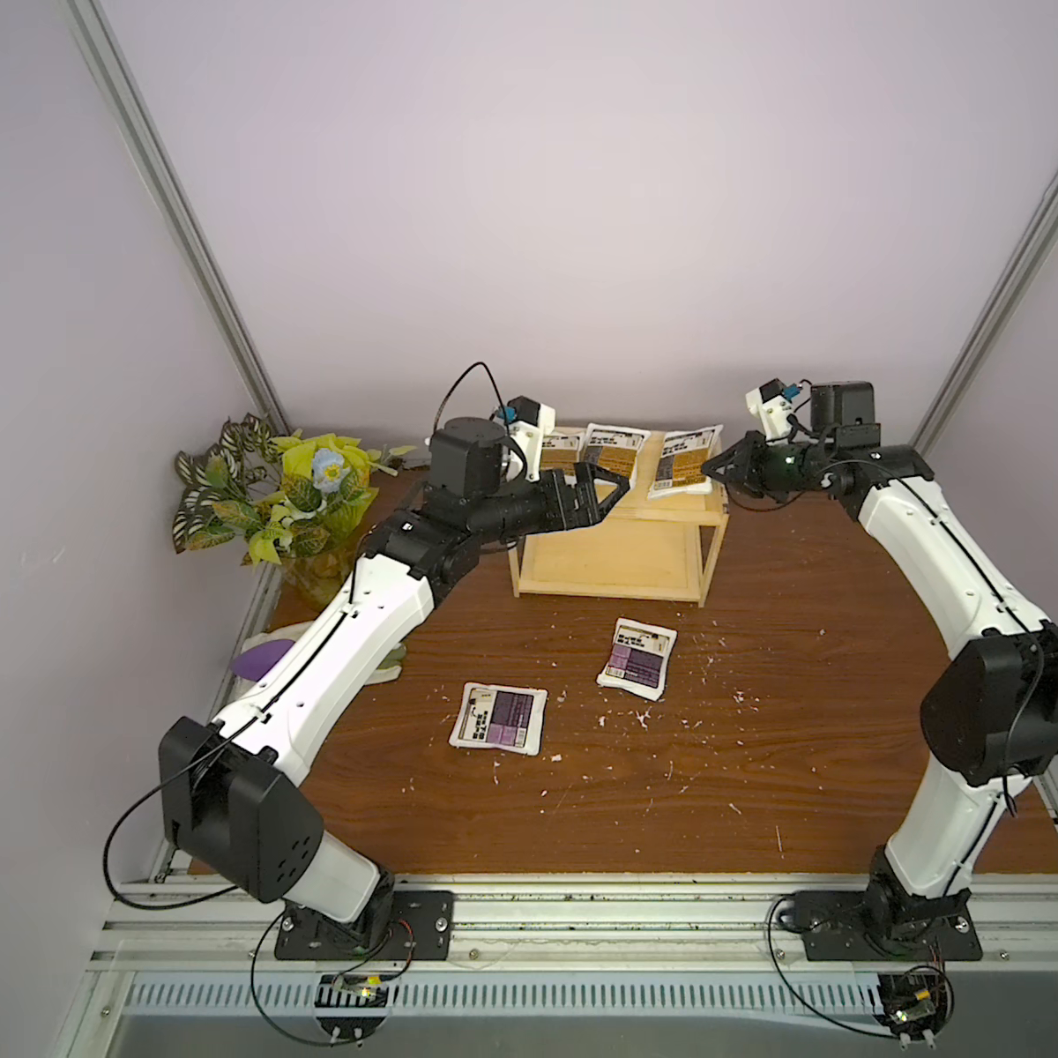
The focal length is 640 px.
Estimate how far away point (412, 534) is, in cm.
55.9
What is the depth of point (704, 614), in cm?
102.7
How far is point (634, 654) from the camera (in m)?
0.970
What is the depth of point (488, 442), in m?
0.577
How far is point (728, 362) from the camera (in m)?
1.091
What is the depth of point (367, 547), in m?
0.548
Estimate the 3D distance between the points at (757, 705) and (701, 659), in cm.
10.4
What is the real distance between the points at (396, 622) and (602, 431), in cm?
53.8
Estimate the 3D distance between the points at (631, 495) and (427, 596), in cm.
43.4
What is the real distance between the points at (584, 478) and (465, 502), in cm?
13.6
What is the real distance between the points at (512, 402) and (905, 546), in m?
0.413
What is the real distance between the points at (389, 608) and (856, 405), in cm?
50.9
